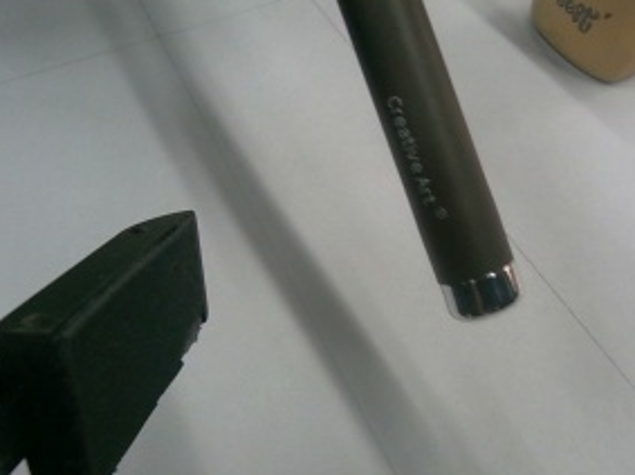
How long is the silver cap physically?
about 1.6 centimeters
